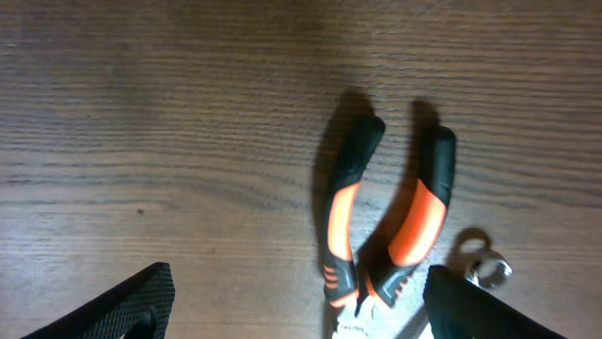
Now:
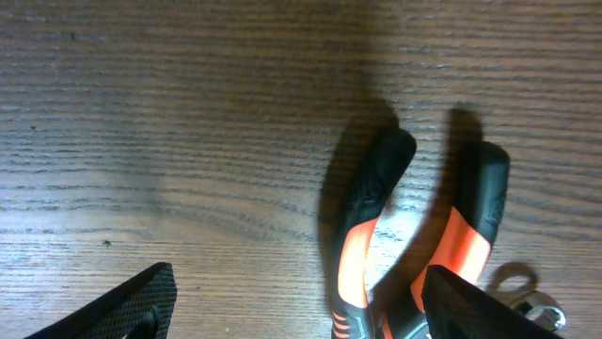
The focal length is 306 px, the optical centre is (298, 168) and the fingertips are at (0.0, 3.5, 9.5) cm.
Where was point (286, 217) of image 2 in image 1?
[286, 189]
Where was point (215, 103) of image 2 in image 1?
[232, 96]
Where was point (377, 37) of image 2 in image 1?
[355, 46]
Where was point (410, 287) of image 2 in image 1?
[388, 248]
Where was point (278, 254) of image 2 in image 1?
[280, 220]
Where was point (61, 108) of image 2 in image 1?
[111, 101]
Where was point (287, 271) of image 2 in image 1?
[287, 236]
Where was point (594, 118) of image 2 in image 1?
[523, 108]
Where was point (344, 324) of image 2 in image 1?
[334, 276]
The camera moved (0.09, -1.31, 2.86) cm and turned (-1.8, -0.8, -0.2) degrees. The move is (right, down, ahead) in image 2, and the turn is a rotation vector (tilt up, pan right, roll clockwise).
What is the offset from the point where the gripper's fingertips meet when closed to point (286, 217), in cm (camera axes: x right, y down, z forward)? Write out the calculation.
In image 1: (286, 189)
Lens distortion: small
Without the rotation = (286, 189) rotated by (1.8, 0.8, 0.2) degrees = (290, 179)
Shift in y = 179 - 217 = -38 px
Pixels from centre = 179 - 168 = 11 px
Depth = (focal length * move down - pixels from centre * move ahead) / shift = (306 * (-1.31) - 11 * 2.86) / (-38) = (-400.86 - 31.46) / (-38) = -432.32 / (-38) = 11.4 cm
Right of the camera = (x - centre x) * depth / focal length = (286 - 298) * 11.4 / 306 = -0.4 cm
Down from the camera = (y - centre y) * depth / focal length = (217 - 168) * 11.4 / 306 = 1.8 cm
From the fingertips = (right, down, depth) - fingertips = (-0.4, 1.8, 11.4) - (0.0, 3.5, 9.5) = (-0.4, -1.7, 1.9) cm
If I closed now, would that point be between the fingertips? no
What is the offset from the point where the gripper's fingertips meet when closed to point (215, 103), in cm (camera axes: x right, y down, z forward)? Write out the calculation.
In image 1: (232, 96)
Lens distortion: small
Without the rotation = (232, 96) rotated by (1.8, 0.8, 0.2) degrees = (236, 86)
Shift in x = 236 - 215 = 21 px
Pixels from centre = 236 - 298 = -62 px
Depth = (focal length * move right - pixels from centre * move ahead) / shift = (306 * 0.09 - (-62) * 2.86) / 21 = (27.54 - (-177.32)) / 21 = 204.86 / 21 = 9.8 cm
Right of the camera = (x - centre x) * depth / focal length = (215 - 298) * 9.8 / 306 = -2.7 cm
Down from the camera = (y - centre y) * depth / focal length = (103 - 168) * 9.8 / 306 = -2.1 cm
From the fingertips = (right, down, depth) - fingertips = (-2.7, -2.1, 9.8) - (0.0, 3.5, 9.5) = (-2.7, -5.6, 0.3) cm
If I closed now, would that point be between the fingertips? no
